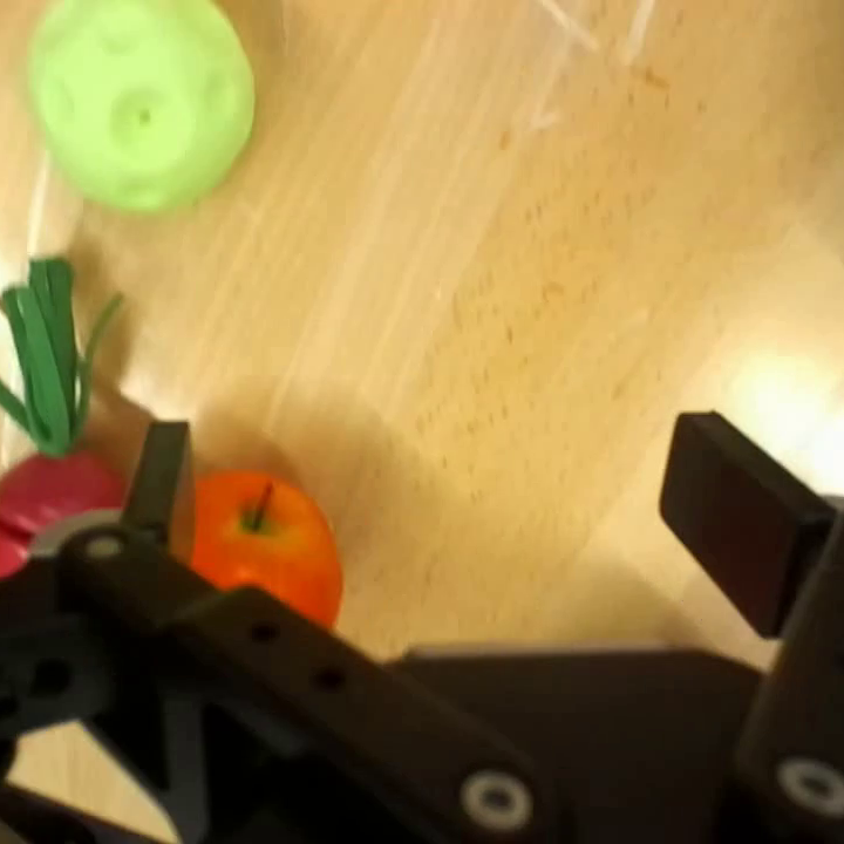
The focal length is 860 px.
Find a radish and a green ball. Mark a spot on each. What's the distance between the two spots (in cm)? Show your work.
Radish: at (60, 484), depth: about 29.2 cm
Green ball: at (138, 68), depth: about 23.5 cm
Difference across the image: about 12.4 cm
Depth difference = 29.2 - 23.5 = 5.7 cm
Total distance = sqrt(difference across the image^2 + depth difference^2) = sqrt(12.4^2 + 5.7^2) = 13.6 cm
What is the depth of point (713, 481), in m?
0.143
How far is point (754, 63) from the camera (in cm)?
25.7
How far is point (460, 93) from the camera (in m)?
0.270
